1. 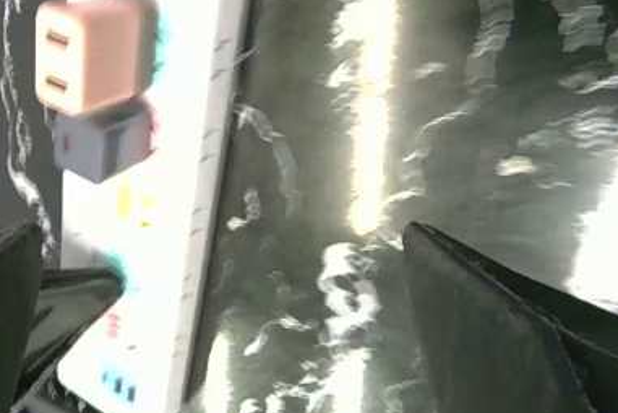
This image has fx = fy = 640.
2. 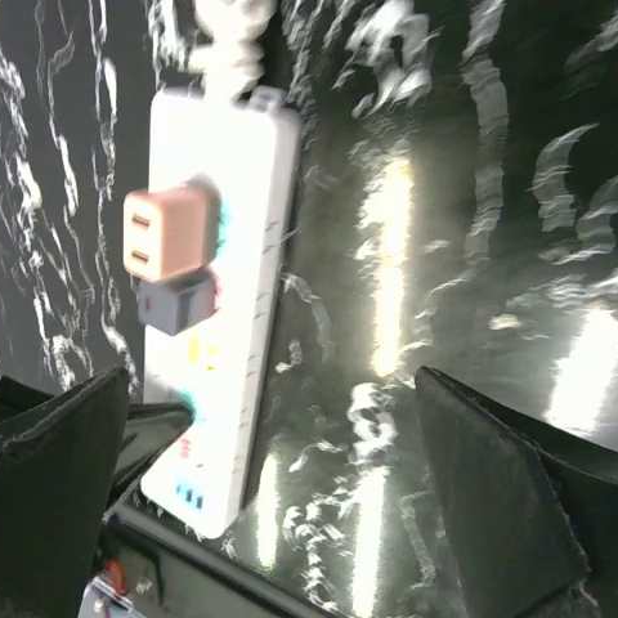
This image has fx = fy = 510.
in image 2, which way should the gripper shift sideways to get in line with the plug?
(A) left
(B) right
(A) left

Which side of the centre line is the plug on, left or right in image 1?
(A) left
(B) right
(A) left

